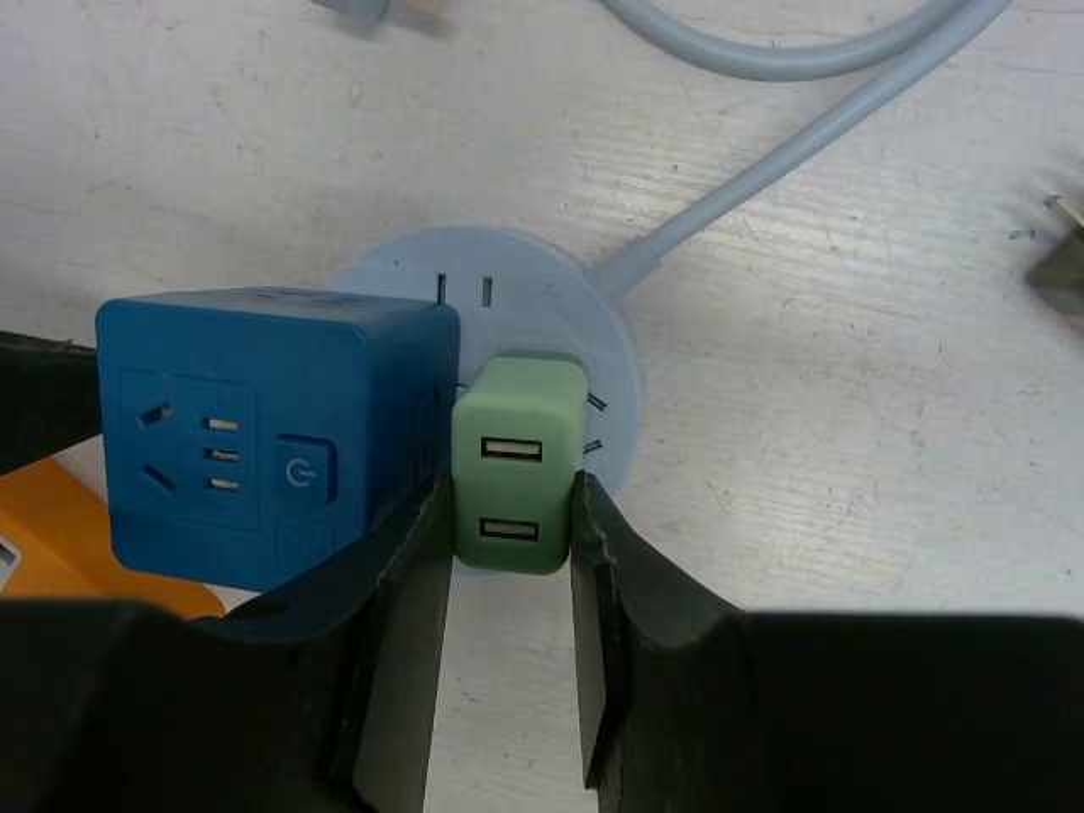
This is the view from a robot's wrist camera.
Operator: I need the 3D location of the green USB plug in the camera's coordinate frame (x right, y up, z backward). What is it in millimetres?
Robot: (-4, 0, -132)
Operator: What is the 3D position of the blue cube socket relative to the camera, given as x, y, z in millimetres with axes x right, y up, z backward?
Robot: (-51, 0, -125)
